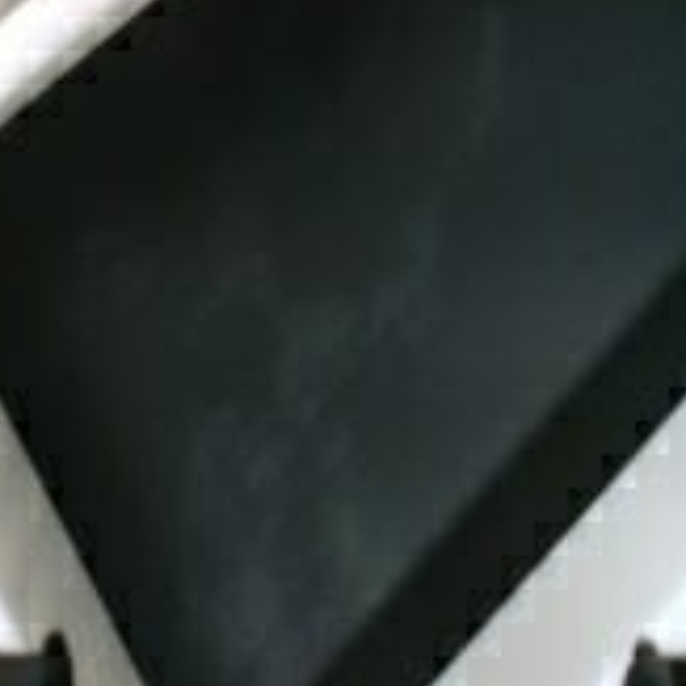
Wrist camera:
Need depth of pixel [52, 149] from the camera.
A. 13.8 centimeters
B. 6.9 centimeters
A. 13.8 centimeters
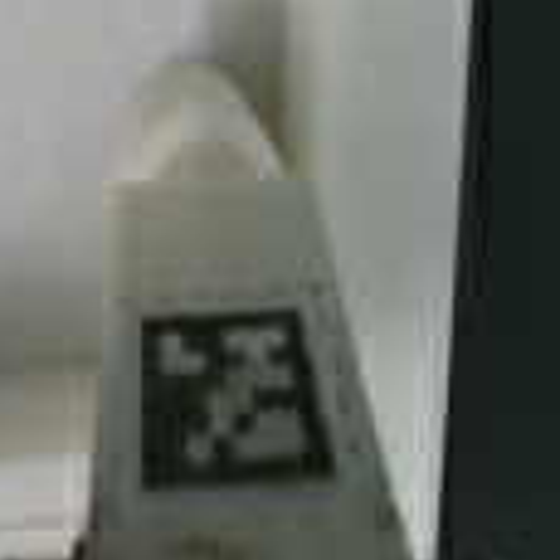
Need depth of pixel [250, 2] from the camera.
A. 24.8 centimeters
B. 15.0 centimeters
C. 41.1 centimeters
B. 15.0 centimeters
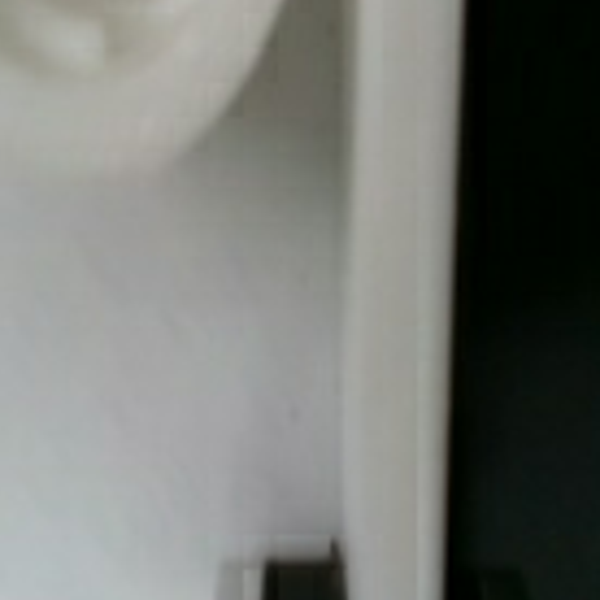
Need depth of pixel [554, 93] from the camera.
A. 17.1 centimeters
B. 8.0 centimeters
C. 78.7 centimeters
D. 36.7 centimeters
B. 8.0 centimeters
